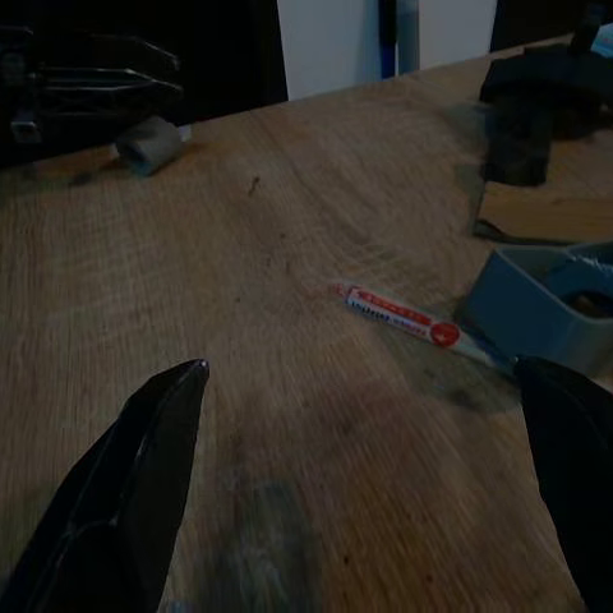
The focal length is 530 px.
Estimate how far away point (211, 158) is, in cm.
32.9
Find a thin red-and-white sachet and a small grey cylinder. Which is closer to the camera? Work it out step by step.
Thin red-and-white sachet: pixel (405, 313), depth ≈ 21.2 cm
Small grey cylinder: pixel (150, 143), depth ≈ 32.1 cm
Comparison: 21.2 < 32.1
Answer: thin red-and-white sachet
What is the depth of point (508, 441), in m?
0.170
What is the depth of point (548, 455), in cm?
9.3
